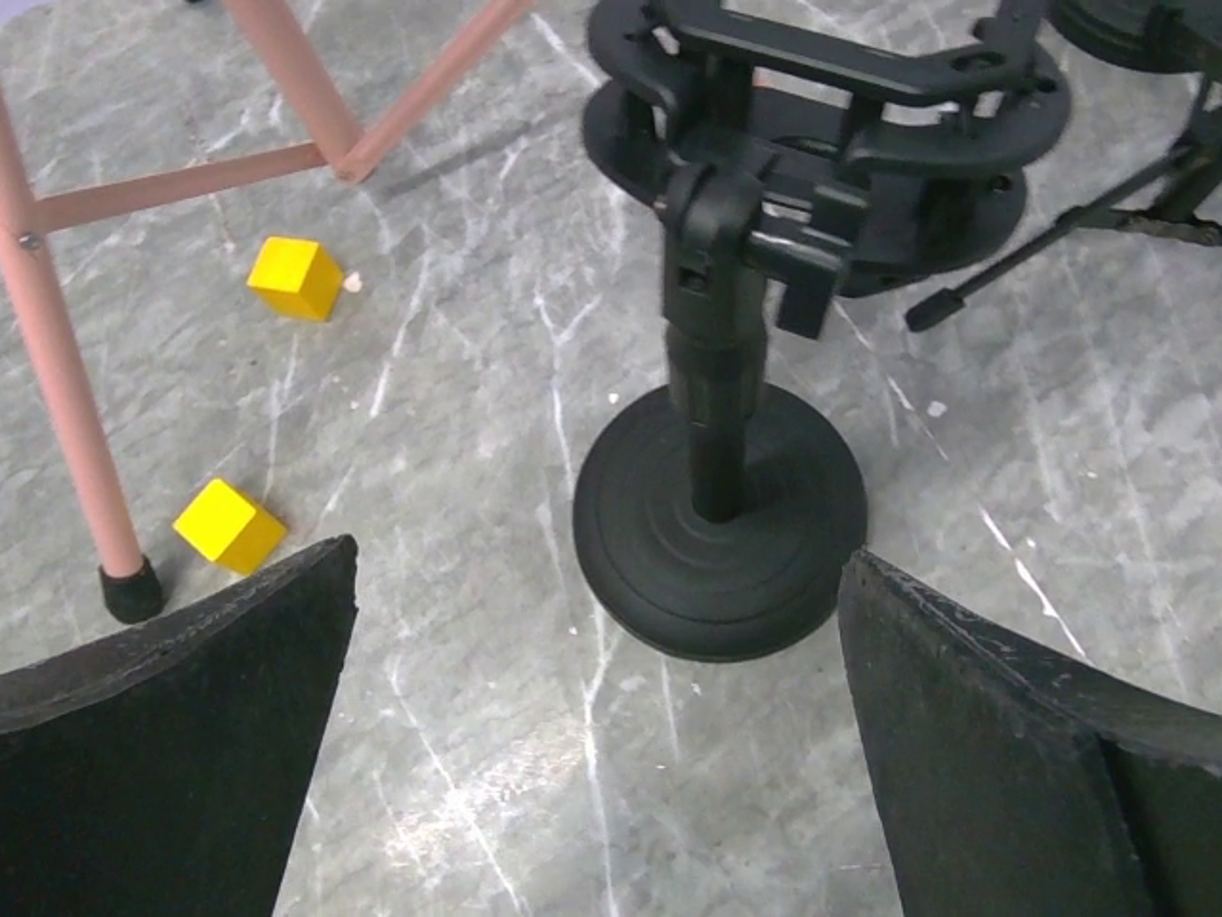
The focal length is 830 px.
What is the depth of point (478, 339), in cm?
35.7
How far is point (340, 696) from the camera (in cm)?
30.9
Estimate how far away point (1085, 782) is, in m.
0.068
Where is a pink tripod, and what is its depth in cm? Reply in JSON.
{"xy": [348, 148], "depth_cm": 34.0}
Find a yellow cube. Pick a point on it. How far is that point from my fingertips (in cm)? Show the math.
Where the fingertips would meet: pixel (596, 560), depth: about 14.9 cm
Yellow cube: pixel (224, 524), depth: about 31.2 cm
Forward = object depth - fingertip depth = 31.2 - 14.9 = 16.3 cm
Right of the fingertips: about -14.8 cm
Down from the fingertips: about 0.6 cm
Distance = sqrt(forward^2 + right^2 + down^2) = sqrt(16.3^2 + (-14.8)^2 + 0.6^2) = 22.0 cm
